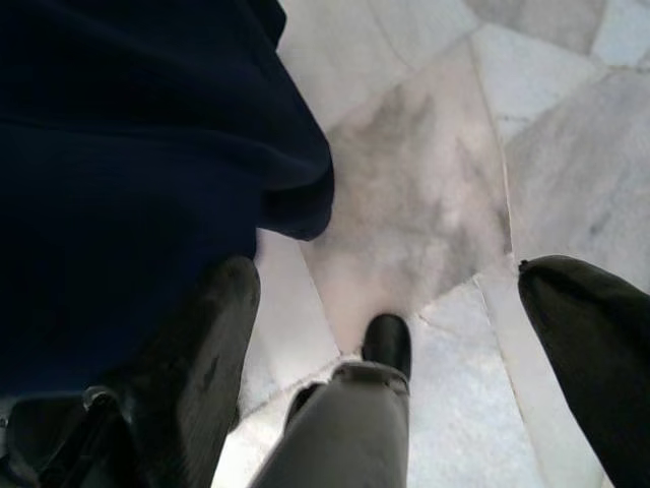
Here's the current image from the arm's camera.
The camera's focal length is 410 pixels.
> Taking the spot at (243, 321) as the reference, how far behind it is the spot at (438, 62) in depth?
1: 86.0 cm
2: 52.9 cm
2
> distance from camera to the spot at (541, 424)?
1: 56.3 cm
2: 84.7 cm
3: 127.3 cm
1
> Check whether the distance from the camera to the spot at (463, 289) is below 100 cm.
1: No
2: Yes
2
